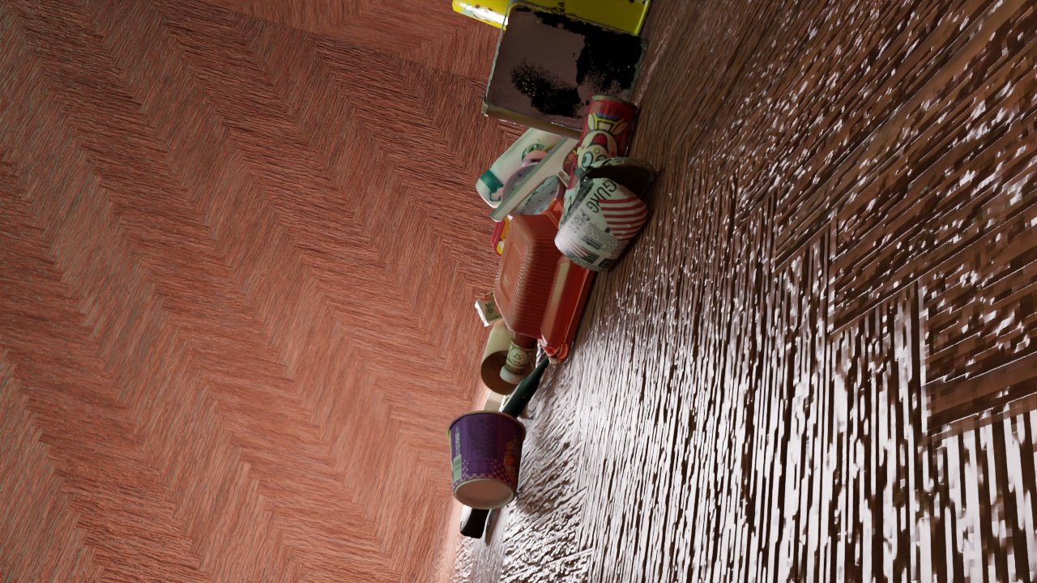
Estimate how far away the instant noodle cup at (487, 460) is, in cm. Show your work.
Endpoints: (485, 410), (485, 509)
Real size: about 13.3 cm
Size in the image = 509 - 410 = 99 px
Focal length: about 740 px
Depth = focal length * real size / size in the image = 740 * 13.3 / 99 = 99.4 cm
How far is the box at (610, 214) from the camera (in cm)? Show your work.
Endpoints: (638, 159), (580, 266)
Real size: about 11.1 cm
Size in the image = sqrt((638 - 580)^2 + (266 - 159)^2) = 122 px
Depth = focal length * real size / size in the image = 740 * 11.1 / 122 = 67.3 cm
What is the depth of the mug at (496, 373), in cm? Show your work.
Endpoints: (500, 320), (500, 408)
Real size: about 13.8 cm
Size in the image = 408 - 320 = 88 px
Depth = focal length * real size / size in the image = 740 * 13.8 / 88 = 116.0 cm
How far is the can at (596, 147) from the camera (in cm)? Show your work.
Endpoints: (612, 96), (565, 213)
Real size: about 14.1 cm
Size in the image = sqrt((612 - 565)^2 + (213 - 96)^2) = 126 px
Depth = focal length * real size / size in the image = 740 * 14.1 / 126 = 82.8 cm
